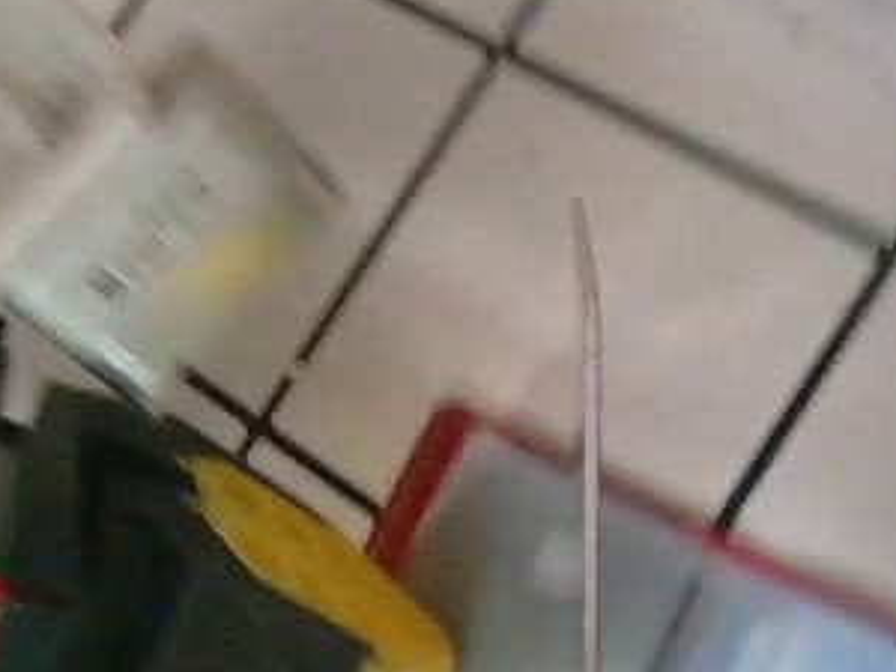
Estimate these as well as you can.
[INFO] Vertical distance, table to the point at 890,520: 0mm
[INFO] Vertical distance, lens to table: 227mm
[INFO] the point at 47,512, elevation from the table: 92mm
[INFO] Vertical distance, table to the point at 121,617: 79mm
